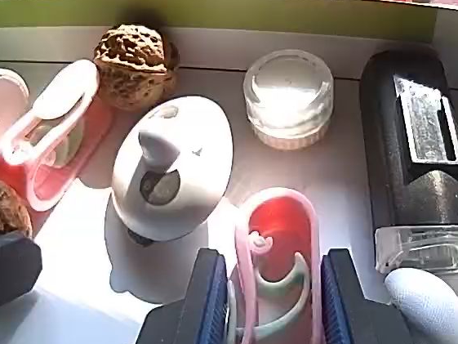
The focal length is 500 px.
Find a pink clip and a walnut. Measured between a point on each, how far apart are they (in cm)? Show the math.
Pink clip: at (42, 152), depth ≈ 14.0 cm
Walnut: at (133, 56), depth ≈ 15.2 cm
Gap in the image plane ≈ 3.9 cm
Depth gap = 15.2 - 14.0 = 1.2 cm
Total distance = √(gap in the image plane² + depth gap²) = √(3.9² + 1.2²) = 4.1 cm
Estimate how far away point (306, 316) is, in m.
0.119
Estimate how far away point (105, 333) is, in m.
0.125
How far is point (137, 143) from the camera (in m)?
0.141
